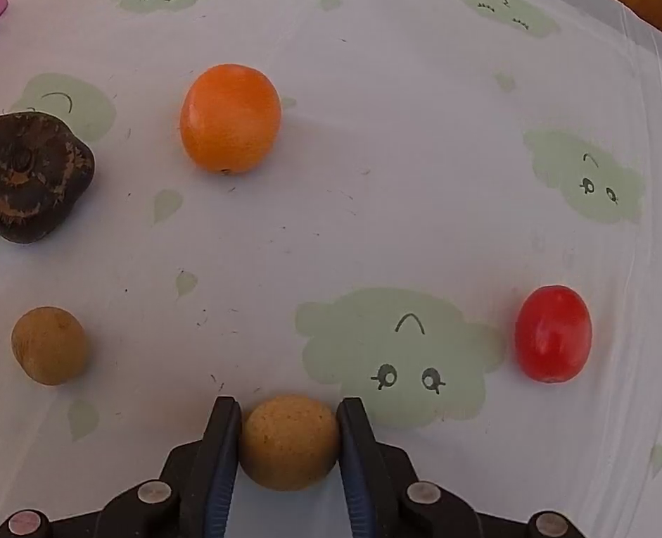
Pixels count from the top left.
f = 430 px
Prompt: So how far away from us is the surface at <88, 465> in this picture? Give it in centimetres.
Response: Approximately 10.8 cm.

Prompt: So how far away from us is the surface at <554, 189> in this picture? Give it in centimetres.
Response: Approximately 15.9 cm.

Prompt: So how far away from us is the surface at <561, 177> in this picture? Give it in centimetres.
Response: Approximately 16.2 cm.

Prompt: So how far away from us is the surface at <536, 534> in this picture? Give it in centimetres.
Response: Approximately 6.3 cm.

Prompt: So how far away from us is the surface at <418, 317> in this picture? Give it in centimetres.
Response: Approximately 13.6 cm.

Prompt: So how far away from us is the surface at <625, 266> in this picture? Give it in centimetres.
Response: Approximately 15.0 cm.

